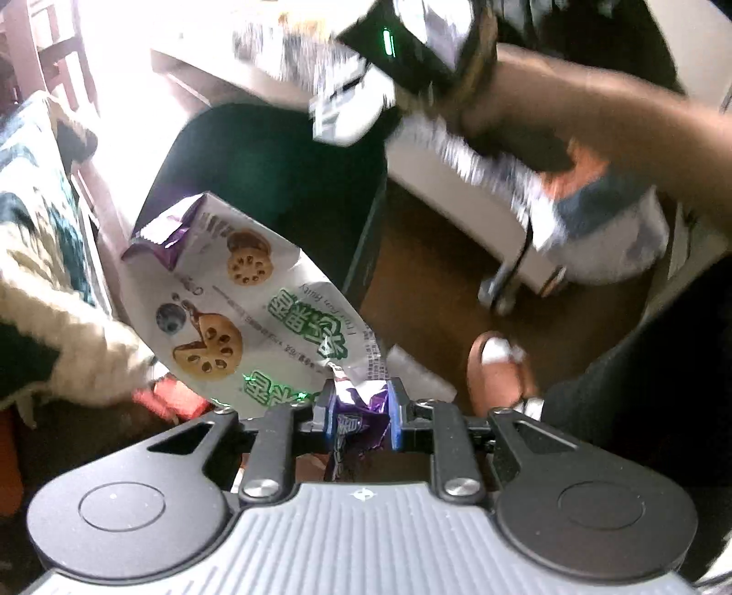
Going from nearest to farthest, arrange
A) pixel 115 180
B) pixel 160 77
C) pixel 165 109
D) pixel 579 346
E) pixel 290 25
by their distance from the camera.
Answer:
1. pixel 290 25
2. pixel 579 346
3. pixel 115 180
4. pixel 165 109
5. pixel 160 77

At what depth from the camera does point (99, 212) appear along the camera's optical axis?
2.113 ft

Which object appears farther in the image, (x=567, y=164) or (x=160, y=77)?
(x=160, y=77)

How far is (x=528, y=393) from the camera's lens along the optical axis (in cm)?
41.1

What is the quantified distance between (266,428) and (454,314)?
1.679 feet

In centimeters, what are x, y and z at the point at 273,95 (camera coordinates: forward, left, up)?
(59.6, 18.3, 43.5)

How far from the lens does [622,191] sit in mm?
256

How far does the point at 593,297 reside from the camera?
0.630 m

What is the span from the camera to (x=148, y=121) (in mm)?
918

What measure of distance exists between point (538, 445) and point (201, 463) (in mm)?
85

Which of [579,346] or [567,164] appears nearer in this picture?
[567,164]

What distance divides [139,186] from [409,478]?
87.2 centimetres

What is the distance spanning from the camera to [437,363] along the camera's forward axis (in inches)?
20.23

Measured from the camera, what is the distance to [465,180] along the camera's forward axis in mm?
395

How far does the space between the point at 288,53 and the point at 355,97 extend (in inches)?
18.15

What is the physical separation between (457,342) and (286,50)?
0.598m

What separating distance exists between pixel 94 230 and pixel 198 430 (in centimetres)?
78.4

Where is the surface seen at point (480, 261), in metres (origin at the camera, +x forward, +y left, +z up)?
(0.637, -0.231, 0.087)

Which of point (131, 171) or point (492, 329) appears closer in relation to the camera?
point (492, 329)

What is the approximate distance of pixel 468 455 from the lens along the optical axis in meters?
0.071

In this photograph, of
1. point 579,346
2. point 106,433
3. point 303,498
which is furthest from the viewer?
point 579,346

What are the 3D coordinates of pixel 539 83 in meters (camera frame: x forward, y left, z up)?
(0.149, -0.103, 0.129)

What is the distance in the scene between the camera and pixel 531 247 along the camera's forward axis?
371 mm
